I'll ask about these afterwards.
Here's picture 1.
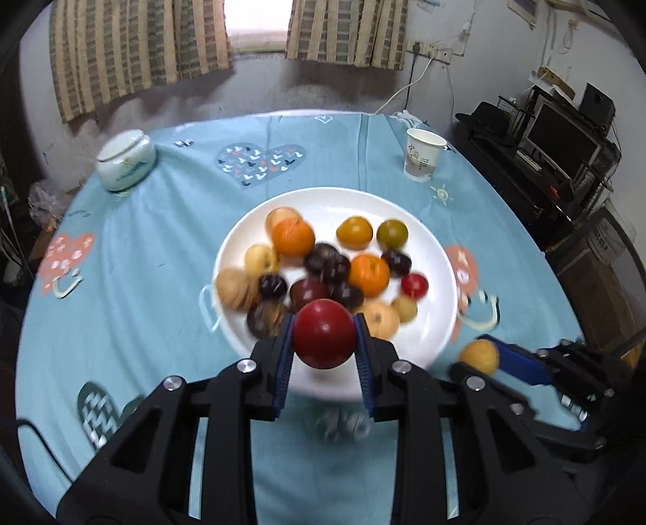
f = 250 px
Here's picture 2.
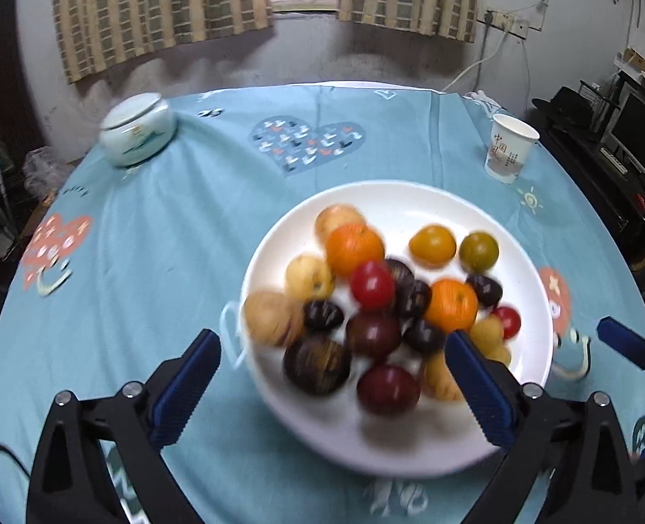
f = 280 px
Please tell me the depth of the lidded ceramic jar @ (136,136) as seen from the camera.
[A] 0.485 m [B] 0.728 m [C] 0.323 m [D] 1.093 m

[C]

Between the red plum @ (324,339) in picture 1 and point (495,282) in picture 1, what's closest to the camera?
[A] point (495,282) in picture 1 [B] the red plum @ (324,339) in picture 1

[B]

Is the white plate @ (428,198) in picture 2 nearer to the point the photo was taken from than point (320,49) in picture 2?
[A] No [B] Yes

[B]

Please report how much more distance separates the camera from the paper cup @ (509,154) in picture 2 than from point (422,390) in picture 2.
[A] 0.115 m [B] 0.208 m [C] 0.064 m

[A]

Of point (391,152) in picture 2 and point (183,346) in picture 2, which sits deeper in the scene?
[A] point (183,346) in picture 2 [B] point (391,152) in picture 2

[B]

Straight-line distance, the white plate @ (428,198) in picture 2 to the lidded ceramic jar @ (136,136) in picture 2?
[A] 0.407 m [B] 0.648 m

[A]

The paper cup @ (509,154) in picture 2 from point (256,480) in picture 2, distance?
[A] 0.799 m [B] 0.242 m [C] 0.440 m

[C]

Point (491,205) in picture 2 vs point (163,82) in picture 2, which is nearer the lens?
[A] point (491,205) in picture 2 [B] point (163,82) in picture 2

[A]

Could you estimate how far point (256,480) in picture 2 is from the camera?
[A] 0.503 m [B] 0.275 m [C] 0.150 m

[C]

